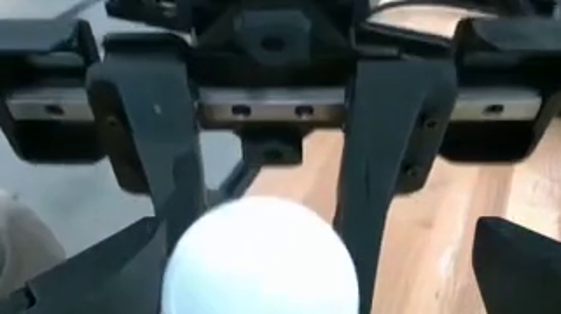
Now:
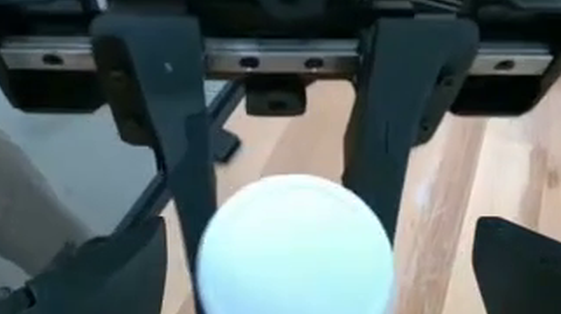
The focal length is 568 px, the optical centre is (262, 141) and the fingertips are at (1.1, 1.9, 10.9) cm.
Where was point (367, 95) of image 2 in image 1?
[350, 135]
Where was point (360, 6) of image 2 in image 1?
[347, 54]
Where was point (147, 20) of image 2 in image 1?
[139, 66]
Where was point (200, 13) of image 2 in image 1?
[189, 60]
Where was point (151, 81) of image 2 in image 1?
[142, 124]
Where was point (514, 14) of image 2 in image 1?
[498, 58]
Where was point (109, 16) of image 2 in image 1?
[104, 64]
